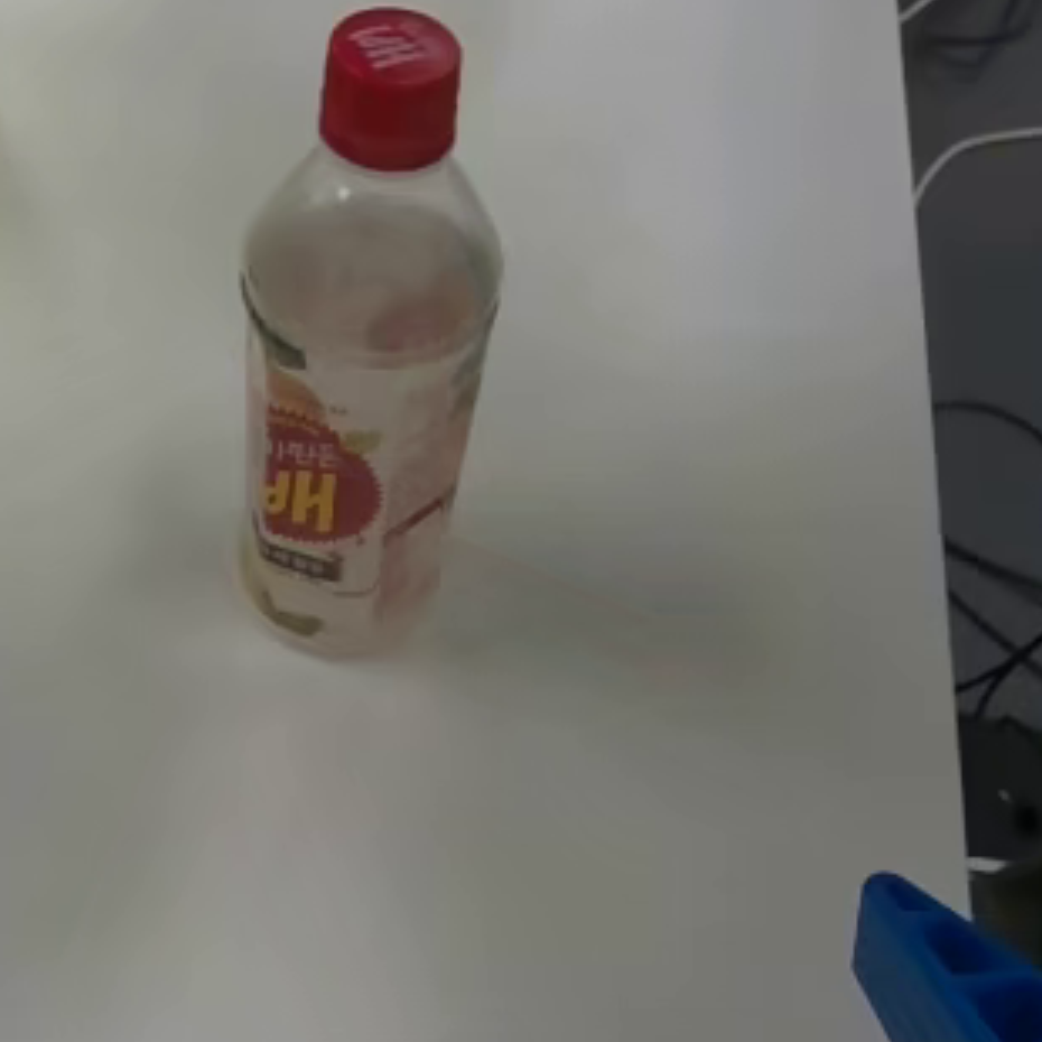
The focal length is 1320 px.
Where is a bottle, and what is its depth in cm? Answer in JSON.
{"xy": [371, 300], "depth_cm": 31.8}
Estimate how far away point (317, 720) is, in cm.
42.7
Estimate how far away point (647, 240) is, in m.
0.580
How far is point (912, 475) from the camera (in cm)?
50.9
